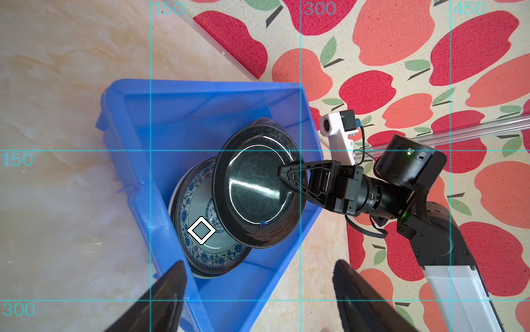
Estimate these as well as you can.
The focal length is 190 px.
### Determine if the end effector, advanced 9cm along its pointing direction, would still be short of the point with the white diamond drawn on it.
yes

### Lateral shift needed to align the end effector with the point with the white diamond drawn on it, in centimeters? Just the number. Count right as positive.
-7.8

